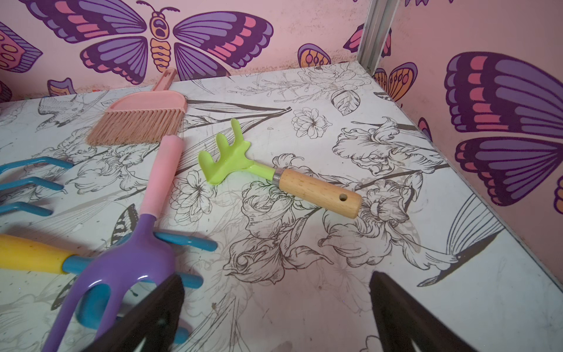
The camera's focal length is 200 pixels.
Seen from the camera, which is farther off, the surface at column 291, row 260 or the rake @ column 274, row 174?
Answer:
rake @ column 274, row 174
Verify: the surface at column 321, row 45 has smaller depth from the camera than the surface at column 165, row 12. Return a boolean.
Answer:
False
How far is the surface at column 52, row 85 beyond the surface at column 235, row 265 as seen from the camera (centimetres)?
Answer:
19.8
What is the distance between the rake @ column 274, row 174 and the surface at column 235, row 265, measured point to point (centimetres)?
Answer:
9.1
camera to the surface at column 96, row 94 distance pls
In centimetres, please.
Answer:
34.9
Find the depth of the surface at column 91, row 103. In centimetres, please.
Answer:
33.2
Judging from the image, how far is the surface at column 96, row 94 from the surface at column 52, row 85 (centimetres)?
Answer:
10.7
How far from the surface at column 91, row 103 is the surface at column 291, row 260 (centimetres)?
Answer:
40.4
